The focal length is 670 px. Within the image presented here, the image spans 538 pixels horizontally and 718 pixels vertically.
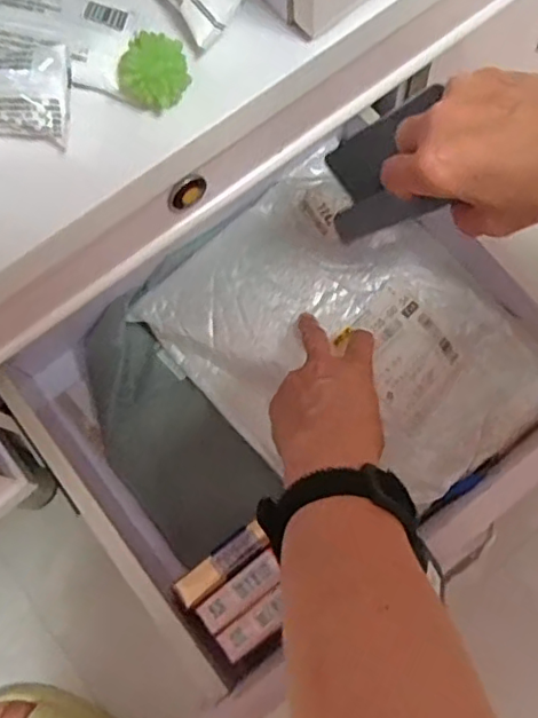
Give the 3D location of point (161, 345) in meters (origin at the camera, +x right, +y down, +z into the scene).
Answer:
(-0.088, -0.011, 0.554)

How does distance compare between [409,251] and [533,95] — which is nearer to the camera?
[533,95]

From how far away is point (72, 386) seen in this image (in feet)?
1.77

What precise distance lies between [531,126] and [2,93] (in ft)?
0.82

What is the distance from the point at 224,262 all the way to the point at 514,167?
0.880ft

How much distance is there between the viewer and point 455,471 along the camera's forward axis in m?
0.48

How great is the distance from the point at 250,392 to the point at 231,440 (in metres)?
0.04

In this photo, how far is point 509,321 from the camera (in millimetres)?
516

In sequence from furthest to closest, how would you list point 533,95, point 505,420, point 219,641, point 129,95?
point 505,420 > point 219,641 > point 129,95 > point 533,95

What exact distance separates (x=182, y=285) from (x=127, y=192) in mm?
186

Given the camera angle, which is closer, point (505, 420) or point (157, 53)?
point (157, 53)

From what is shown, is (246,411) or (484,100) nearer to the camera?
(484,100)

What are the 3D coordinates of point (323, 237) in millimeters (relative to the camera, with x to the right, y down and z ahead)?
(44, -98, 540)

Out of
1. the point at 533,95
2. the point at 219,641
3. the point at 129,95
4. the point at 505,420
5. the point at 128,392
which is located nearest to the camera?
the point at 533,95

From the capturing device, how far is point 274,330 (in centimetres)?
51.6

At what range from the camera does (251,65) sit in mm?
362

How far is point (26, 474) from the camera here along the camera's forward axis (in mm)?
567

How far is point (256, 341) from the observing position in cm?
51.6

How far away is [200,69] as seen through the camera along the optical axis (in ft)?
1.19

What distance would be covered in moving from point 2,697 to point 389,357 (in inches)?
17.94

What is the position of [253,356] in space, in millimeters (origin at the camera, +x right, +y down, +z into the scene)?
(-12, -2, 516)

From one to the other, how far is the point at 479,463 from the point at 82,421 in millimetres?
305

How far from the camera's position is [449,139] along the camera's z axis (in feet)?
1.04
